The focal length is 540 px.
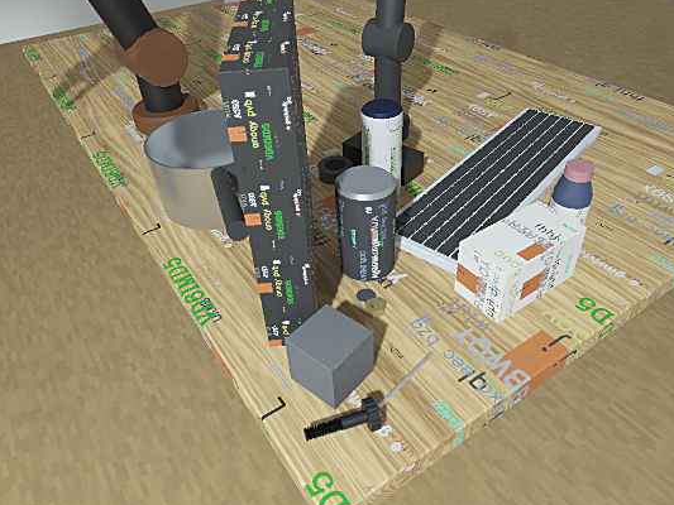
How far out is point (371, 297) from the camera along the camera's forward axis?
0.601 m

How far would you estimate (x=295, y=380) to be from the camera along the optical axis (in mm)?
520

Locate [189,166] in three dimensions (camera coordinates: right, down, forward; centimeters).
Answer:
(-22.4, -13.1, 81.1)

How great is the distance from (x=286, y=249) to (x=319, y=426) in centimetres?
15.4

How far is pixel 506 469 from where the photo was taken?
132.2cm

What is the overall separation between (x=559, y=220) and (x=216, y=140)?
19.69 inches

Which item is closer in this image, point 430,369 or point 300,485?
point 300,485

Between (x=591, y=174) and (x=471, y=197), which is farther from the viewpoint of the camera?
(x=471, y=197)

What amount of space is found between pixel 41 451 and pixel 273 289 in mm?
1260

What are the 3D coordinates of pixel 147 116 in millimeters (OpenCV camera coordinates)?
(-323, -232, 911)

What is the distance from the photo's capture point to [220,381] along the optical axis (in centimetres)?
156.3

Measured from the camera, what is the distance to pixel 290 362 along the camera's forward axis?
0.507 meters

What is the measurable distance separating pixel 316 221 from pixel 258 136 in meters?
0.321

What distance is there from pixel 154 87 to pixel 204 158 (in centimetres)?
18.0

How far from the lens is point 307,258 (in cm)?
48.1

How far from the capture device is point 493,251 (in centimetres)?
54.4

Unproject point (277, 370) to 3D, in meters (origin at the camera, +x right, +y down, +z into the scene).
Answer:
(-0.059, 0.116, 0.533)

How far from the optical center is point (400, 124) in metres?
0.675

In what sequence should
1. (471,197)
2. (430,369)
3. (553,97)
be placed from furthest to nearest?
(553,97) > (471,197) > (430,369)

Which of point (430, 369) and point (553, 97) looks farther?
point (553, 97)

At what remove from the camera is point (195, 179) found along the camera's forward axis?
66.1 centimetres

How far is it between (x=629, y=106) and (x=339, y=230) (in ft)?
2.157

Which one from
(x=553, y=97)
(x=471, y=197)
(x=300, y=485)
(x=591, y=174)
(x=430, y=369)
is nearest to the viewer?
(x=300, y=485)
